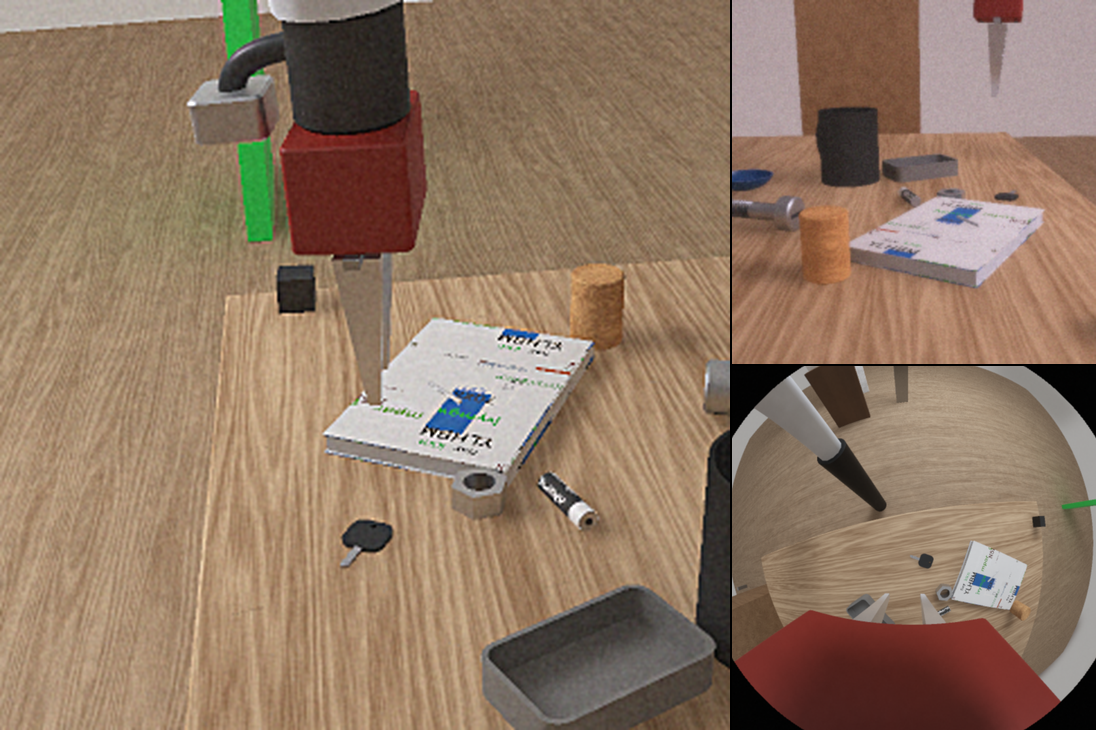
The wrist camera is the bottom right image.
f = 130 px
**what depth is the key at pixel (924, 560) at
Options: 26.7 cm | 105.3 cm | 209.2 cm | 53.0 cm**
26.7 cm

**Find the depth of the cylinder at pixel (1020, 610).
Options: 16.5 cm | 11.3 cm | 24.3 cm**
24.3 cm

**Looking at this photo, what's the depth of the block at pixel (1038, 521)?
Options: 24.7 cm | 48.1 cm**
24.7 cm

